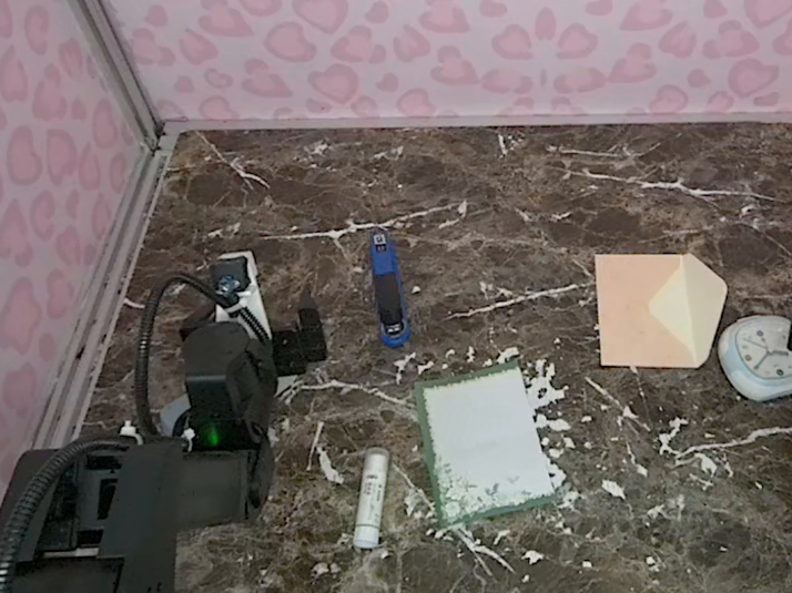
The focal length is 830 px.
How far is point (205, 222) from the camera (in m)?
1.121
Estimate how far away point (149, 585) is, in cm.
46.1
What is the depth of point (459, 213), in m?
1.131
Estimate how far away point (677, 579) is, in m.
0.826
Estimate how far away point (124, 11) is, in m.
1.119
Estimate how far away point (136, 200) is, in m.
1.196
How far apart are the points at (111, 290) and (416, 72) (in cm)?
50.5
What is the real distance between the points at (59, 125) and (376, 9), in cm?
43.1
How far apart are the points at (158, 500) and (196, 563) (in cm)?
43.0
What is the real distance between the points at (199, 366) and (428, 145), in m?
0.570
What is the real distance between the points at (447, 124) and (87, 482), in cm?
79.1
